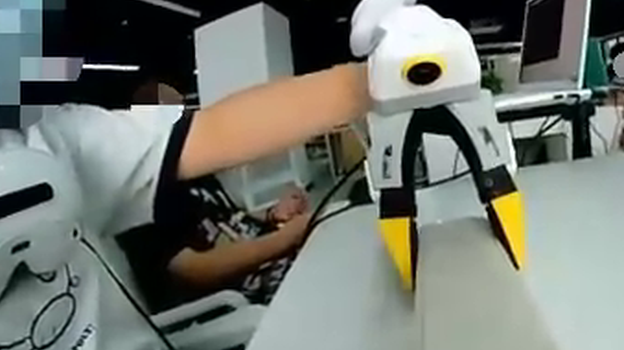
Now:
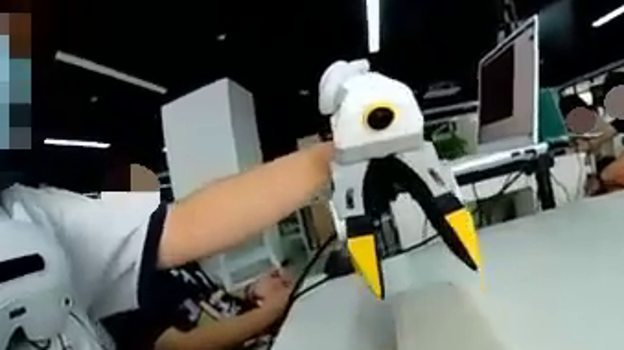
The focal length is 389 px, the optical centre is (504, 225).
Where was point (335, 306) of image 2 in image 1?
[356, 239]
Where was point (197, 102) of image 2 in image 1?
[231, 26]
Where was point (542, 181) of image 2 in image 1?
[579, 129]
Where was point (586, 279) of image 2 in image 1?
[622, 238]
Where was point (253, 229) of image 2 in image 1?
[278, 145]
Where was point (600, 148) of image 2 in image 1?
out of view
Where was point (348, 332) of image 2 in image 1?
[367, 268]
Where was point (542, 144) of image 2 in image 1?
[586, 90]
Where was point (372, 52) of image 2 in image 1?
out of view
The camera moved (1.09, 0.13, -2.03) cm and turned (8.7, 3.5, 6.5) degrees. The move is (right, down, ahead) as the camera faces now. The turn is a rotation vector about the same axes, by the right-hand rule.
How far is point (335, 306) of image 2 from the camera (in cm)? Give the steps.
Same point in image 1: (356, 239)
Lens distortion: too large to triangulate
Depth by eye ≈ 41.3 cm
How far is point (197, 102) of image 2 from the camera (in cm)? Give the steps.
Same point in image 1: (231, 26)
Lens distortion: too large to triangulate
Depth by eye ≈ 359.3 cm
